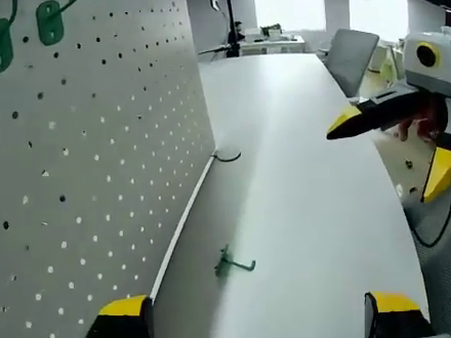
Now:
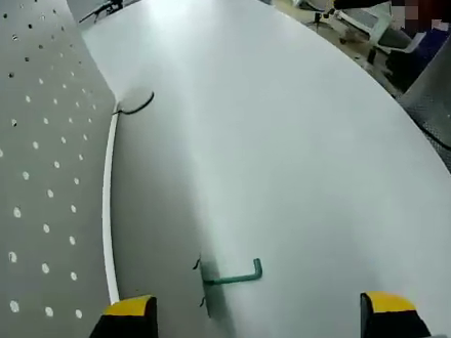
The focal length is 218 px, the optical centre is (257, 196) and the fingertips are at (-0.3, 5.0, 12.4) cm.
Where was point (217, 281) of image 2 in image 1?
[229, 261]
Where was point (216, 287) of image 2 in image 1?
[227, 264]
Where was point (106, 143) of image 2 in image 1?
[198, 178]
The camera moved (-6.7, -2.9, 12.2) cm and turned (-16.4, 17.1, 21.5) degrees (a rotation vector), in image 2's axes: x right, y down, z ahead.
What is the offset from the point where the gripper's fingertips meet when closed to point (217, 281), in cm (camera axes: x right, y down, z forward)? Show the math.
In image 1: (229, 261)
Lens distortion: small
Corrected for the turn = (229, 261) rotated by (16.4, -17.1, -21.5) degrees = (178, 218)
Shift in y = 218 - 281 = -63 px
Pixels from centre = 218 - 196 = 22 px
Depth = (focal length * move down - pixels from centre * move ahead) / shift = (218 * (-2.9) - 22 * 12.2) / (-63) = (-632.2 - 268.4) / (-63) = -900.6 / (-63) = 14.3 cm
Right of the camera ≈ -2.8 cm
Down from the camera ≈ 5.9 cm
Offset = (right, down, depth) - fingertips = (-2.8, 5.9, 14.3) - (-0.3, 5.0, 12.4) = (-2.5, 0.9, 1.9) cm
Between the fingers? no
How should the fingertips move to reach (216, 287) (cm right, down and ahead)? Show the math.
In image 1: (227, 264)
Lens distortion: small
Corrected for the turn = (227, 264) rotated by (16.4, -17.1, -21.5) degrees = (178, 222)
Shift in y = 222 - 287 = -65 px
Pixels from centre = 222 - 196 = 26 px
Depth = (focal length * move down - pixels from centre * move ahead) / shift = (218 * (-2.9) - 26 * 12.2) / (-65) = (-632.2 - 317.2) / (-65) = -949.4 / (-65) = 14.6 cm
Right of the camera ≈ -2.9 cm
Down from the camera ≈ 6.5 cm
Offset = (right, down, depth) - fingertips = (-2.9, 6.5, 14.6) - (-0.3, 5.0, 12.4) = (-2.6, 1.5, 2.2) cm
Between the fingers? no
